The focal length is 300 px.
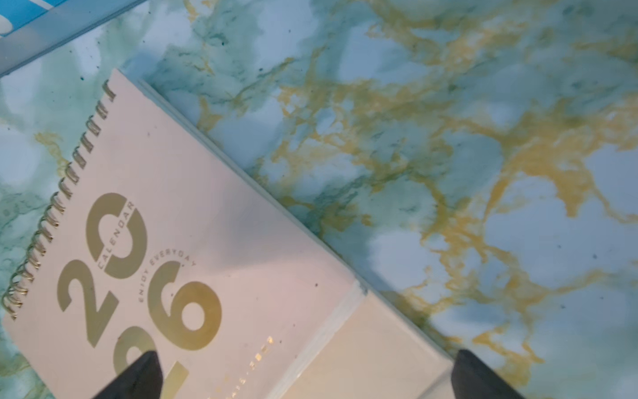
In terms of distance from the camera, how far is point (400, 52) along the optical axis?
11.1cm

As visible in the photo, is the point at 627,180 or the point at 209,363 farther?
the point at 209,363

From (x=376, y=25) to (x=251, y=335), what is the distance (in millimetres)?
122

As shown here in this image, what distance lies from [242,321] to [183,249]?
38 millimetres

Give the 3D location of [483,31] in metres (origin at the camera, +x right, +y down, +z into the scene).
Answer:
(0.055, -0.053, 0.105)

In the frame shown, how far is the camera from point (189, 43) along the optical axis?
0.130 m

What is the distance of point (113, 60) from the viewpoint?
0.140 meters

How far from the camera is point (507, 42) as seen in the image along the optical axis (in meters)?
0.104

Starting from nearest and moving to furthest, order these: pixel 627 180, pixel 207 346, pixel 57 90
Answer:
pixel 627 180, pixel 207 346, pixel 57 90

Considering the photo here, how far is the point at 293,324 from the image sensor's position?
0.114 meters

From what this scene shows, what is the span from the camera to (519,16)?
0.103 meters

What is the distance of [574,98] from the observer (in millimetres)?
101

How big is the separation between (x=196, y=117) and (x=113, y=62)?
0.179 feet

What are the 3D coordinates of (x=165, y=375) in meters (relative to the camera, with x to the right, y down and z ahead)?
(-0.069, 0.074, 0.130)

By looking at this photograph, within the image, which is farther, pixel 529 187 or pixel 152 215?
pixel 152 215

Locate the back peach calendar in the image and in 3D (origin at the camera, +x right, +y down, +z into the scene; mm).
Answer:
(178, 260), at (-60, 24, 124)

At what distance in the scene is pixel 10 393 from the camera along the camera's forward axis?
171 millimetres
